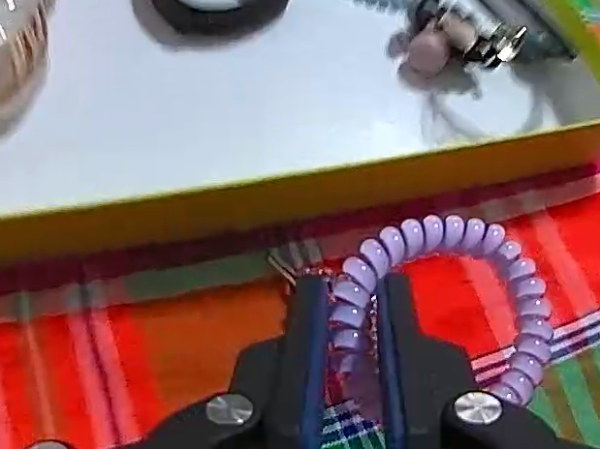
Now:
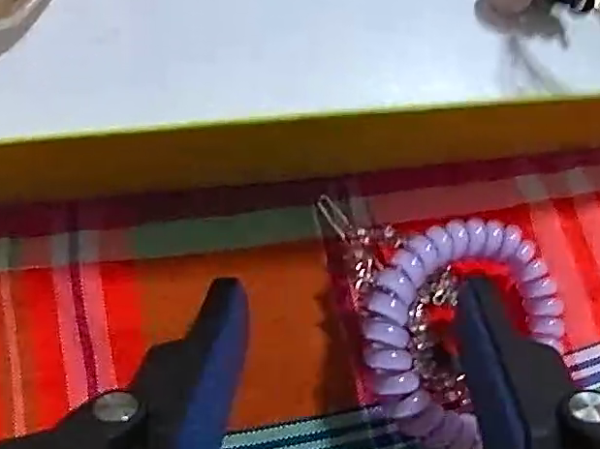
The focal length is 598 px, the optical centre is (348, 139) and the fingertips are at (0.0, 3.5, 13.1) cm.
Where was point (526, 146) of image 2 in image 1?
[449, 185]
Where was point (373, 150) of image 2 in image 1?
[320, 200]
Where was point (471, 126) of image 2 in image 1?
[400, 173]
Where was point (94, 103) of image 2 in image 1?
[87, 176]
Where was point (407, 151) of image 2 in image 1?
[348, 198]
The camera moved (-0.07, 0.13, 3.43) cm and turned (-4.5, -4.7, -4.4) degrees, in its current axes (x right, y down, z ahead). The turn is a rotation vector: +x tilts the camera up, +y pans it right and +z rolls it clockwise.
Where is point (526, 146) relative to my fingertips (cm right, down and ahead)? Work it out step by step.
Match in image 1: (449, 185)
Lens distortion: too large to triangulate
Depth by eye ≈ 15.4 cm
Right of the camera ≈ 4.8 cm
Down from the camera ≈ 0.2 cm
From the fingertips = (right, down, depth) - fingertips = (4.8, 0.2, 15.4) - (0.0, 3.5, 13.1) = (4.8, -3.3, 2.3) cm
Would the fingertips close on that exact spot? no
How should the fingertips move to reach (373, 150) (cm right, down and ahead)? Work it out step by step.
Match in image 1: (320, 200)
Lens distortion: small
Corrected for the turn = (320, 200) rotated by (4.5, 4.7, 4.4) degrees = (366, 152)
Disparity in x = 366 - 373 = -7 px, too small to triangulate
Depth by eye ≈ 13.7 cm
Right of the camera = (x - centre x) * depth / focal length = (373 - 348) * 13.7 / 598 = 0.6 cm
Down from the camera = (y - centre y) * depth / focal length = (150 - 139) * 13.7 / 598 = 0.3 cm
From the fingertips = (right, down, depth) - fingertips = (0.6, 0.3, 13.7) - (0.0, 3.5, 13.1) = (0.6, -3.2, 0.6) cm
Would the fingertips close on that exact spot? no
